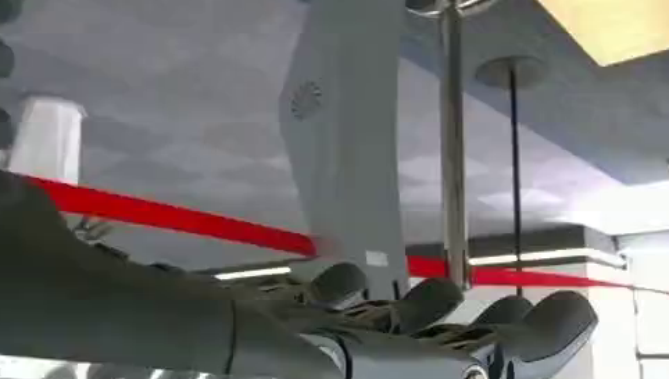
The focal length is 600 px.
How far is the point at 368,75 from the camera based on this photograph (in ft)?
4.277

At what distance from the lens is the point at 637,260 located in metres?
5.148

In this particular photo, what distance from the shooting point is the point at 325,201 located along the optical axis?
47.68 inches

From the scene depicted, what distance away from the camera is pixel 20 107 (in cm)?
273.9

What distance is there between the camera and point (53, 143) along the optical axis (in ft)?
8.627

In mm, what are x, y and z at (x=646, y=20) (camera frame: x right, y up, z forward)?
(275, 150, 494)

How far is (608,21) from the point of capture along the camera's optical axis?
0.501 meters

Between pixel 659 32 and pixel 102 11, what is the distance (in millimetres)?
1828

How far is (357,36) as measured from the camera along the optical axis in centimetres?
130.3

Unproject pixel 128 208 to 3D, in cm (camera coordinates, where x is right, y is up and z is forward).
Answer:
(-30.2, -2.8, 94.0)

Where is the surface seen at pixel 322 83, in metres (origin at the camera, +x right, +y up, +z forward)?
(-0.021, 0.223, 1.277)

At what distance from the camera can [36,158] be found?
2600mm

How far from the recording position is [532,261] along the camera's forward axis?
5067 millimetres
